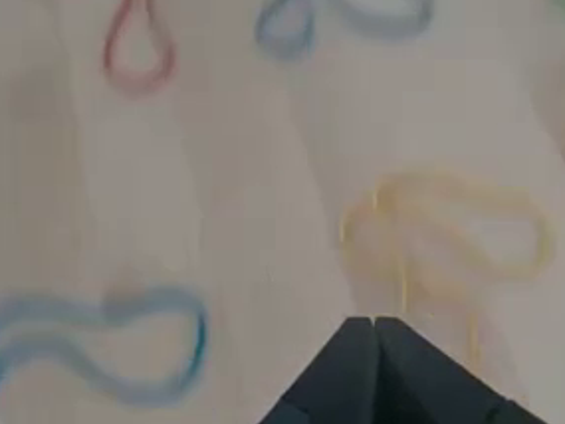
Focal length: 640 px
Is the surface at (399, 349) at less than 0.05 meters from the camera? no
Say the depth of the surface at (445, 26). 0.284 meters
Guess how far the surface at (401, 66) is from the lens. 0.278 meters
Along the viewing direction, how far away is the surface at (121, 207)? 0.271 meters
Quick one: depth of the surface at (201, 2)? 0.312 meters
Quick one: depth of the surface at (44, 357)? 0.247 meters
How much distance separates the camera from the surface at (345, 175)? 0.260 meters
